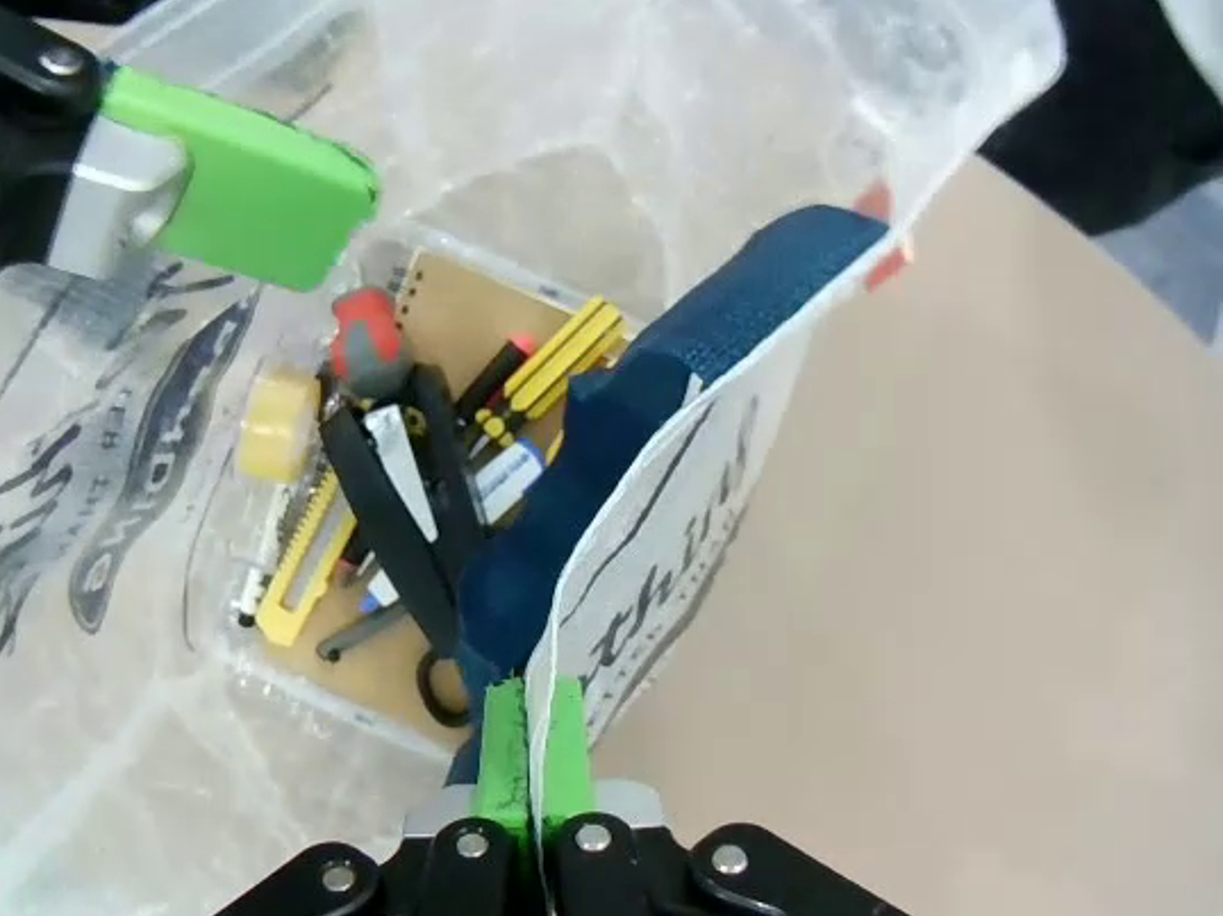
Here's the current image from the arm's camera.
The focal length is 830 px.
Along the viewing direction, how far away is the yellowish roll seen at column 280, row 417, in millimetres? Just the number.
317

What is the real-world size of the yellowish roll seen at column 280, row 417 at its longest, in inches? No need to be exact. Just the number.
2

